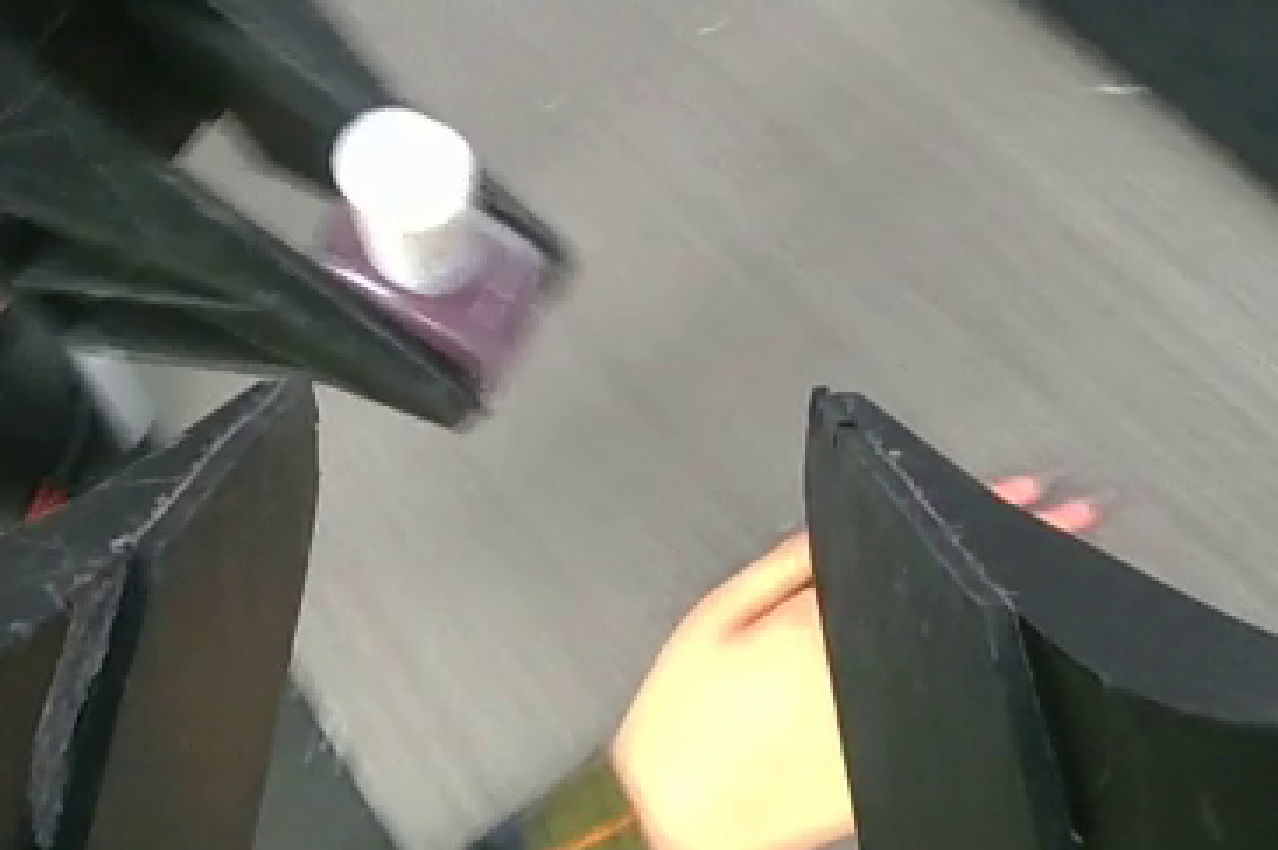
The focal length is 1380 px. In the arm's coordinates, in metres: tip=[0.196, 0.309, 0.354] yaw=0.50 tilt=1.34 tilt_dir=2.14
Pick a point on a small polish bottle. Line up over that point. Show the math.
Small polish bottle: pixel (411, 236)
Where the gripper would land: (874, 752)
Gap right in the image ≈ -0.026 m
Gap up in the image ≈ 0.034 m
Image right, in the arm's axes = (cos(yaw), sin(yaw)) = (cos(0.50), sin(0.50)) = (0.878, 0.479)
Image up, in the arm's axes = (-sin(yaw), cos(yaw)) = (-0.479, 0.878)
Move = gap right · image right + gap up · image up = -0.026 · (0.878, 0.479) + 0.034 · (-0.479, 0.878) = (-0.039, 0.017) m
New position = tip + move = (0.196, 0.309) + (-0.039, 0.017) = (0.157, 0.326) m
Length of the move = √((-0.039)² + 0.017²) = 0.043 m
Lined up to begin with (within 0.02 m)? 0.043 ≥ 0.02, so no
